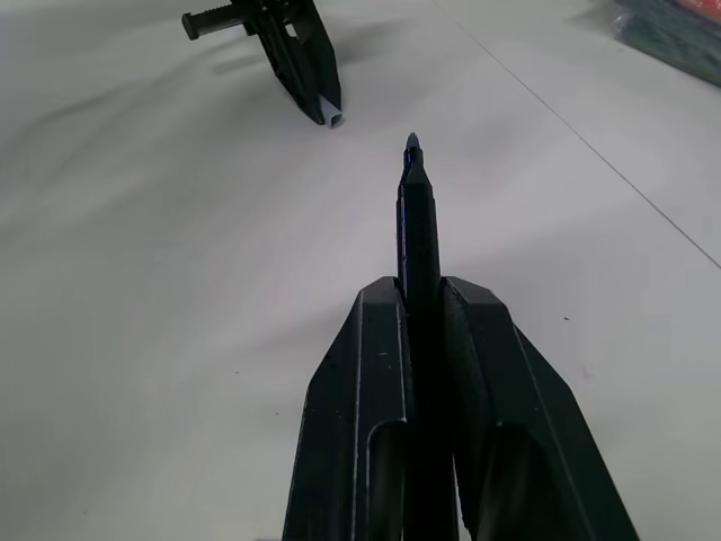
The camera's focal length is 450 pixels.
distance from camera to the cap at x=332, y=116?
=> 29.6 cm
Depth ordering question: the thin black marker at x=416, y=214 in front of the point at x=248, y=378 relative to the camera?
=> yes
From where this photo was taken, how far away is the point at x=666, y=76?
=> 35.2 cm
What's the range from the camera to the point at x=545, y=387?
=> 6.2 cm
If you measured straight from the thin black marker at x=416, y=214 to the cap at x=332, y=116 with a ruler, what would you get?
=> 22.0 cm
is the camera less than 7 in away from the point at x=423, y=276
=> yes
